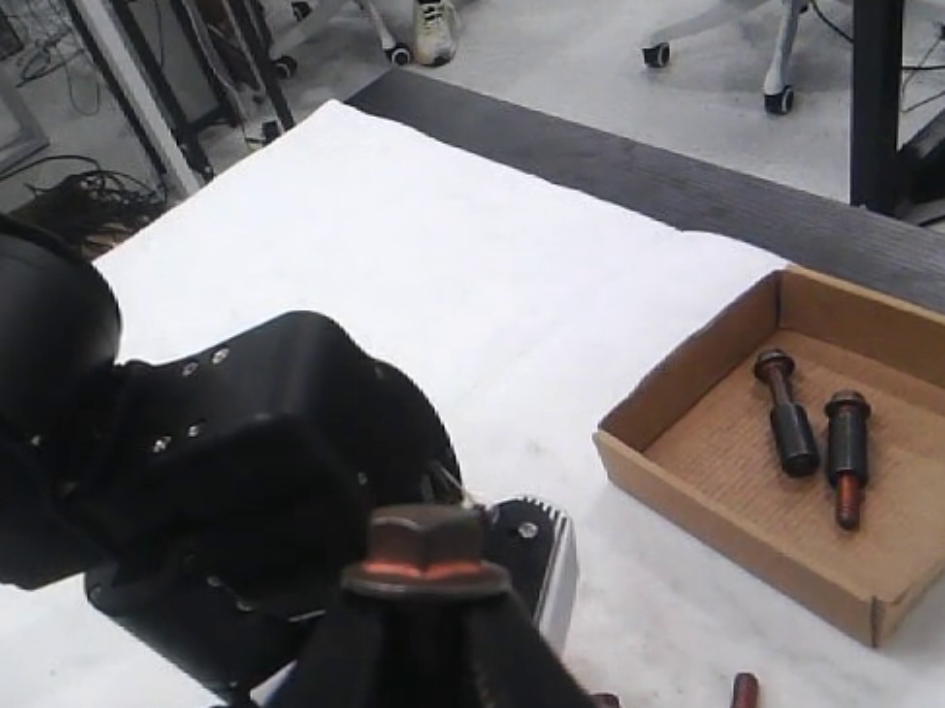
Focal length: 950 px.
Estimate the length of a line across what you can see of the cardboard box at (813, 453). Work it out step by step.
True size: about 15.8 cm
Opposite edges: (741, 567), (910, 304)
Size in the image = sqrt((910 - 741)^2 + (567 - 304)^2) = 313 px
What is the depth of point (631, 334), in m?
0.57
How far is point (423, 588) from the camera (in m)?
0.10
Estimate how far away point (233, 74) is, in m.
2.53
